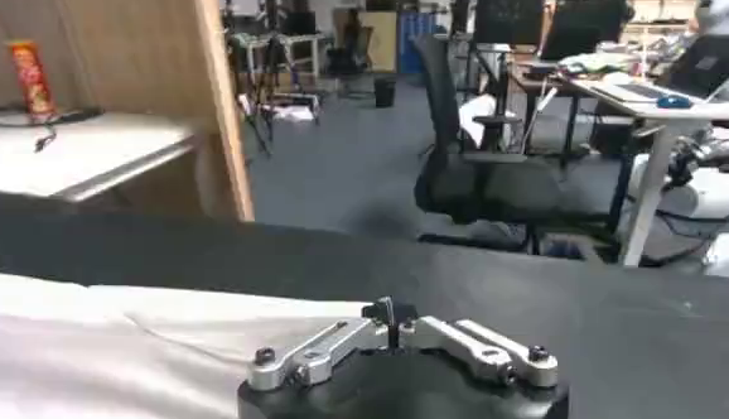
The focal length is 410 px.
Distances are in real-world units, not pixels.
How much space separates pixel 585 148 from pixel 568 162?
291 mm

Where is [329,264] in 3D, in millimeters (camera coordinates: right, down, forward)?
(-42, 65, 491)

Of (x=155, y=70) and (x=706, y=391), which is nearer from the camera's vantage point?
(x=706, y=391)

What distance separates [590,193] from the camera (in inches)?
103.60

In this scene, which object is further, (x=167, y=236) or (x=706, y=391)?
(x=167, y=236)

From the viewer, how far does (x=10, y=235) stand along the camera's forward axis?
0.566 meters

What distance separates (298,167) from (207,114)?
1.836 m

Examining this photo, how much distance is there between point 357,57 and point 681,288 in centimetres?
634.0

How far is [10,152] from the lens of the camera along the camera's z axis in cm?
93.4

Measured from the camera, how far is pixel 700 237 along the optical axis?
1.992 metres

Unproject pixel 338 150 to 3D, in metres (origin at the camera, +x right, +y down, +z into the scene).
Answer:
(-0.231, -0.519, 3.657)

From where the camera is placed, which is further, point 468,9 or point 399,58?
point 399,58

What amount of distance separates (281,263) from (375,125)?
4028 mm

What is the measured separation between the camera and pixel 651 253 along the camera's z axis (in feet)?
6.208

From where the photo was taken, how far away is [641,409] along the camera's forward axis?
0.995 ft

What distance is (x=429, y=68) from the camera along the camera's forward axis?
1427 mm

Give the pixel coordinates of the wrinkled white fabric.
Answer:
(114, 350)

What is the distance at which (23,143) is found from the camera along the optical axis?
1.008 m
